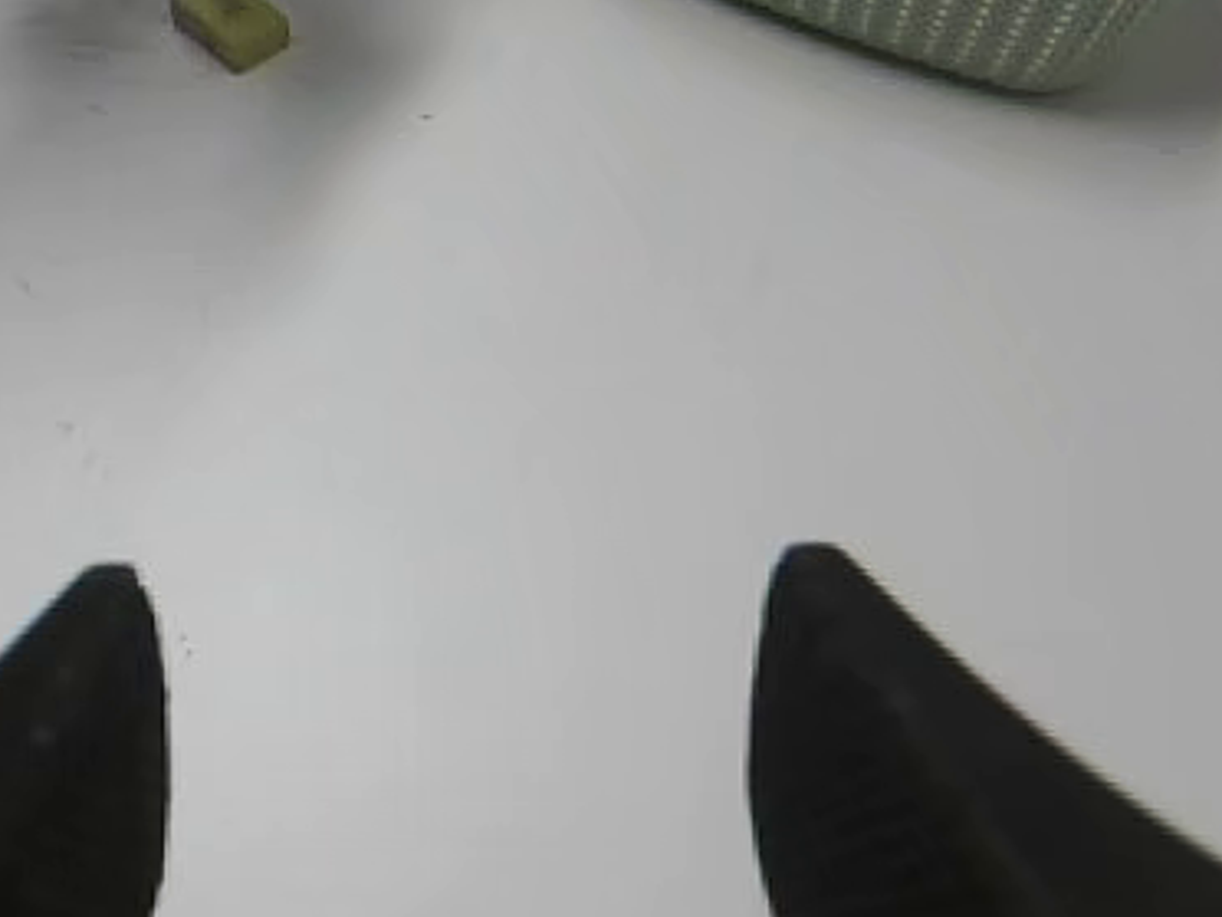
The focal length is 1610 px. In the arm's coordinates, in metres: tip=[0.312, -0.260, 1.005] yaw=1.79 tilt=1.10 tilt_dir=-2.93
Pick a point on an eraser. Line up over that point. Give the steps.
Eraser: pixel (228, 14)
Going straight down, the gripper lands: below the image
Offset right in the image ≈ -0.062 m
Offset up in the image ≈ 0.323 m
Image right, in the arm's axes = (cos(yaw), sin(yaw)) = (cos(1.79), sin(1.79)) = (-0.217, 0.976)
Image up, in the arm's axes = (-sin(yaw), cos(yaw)) = (-0.976, -0.217)
Move = offset right · image right + offset up · image up = -0.062 · (-0.217, 0.976) + 0.323 · (-0.976, -0.217) = (-0.302, -0.131) m
Target = tip + move = (0.312, -0.260) + (-0.302, -0.131) = (0.010, -0.391) m
Length of the move = √((-0.302)² + (-0.131)²) = 0.329 m
Lined up before the move (within 0.02 m)? 0.329 ≥ 0.02, so no
